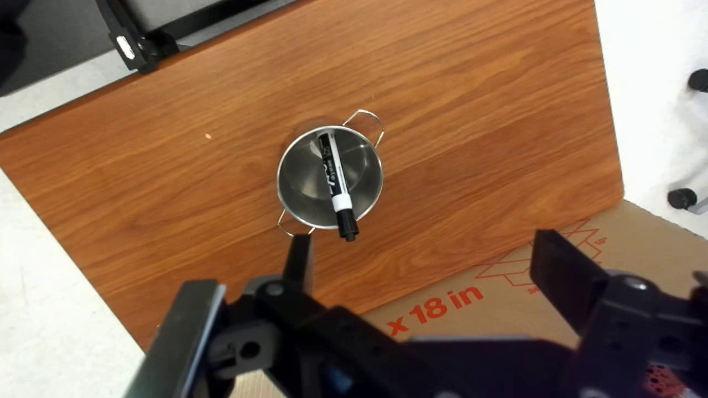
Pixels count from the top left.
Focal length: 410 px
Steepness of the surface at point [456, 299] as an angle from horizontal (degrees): 88
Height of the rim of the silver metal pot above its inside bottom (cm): 6.2
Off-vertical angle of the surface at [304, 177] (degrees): 82
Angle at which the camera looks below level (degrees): 68
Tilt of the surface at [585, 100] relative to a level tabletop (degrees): 0
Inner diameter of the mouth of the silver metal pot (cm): 9.2
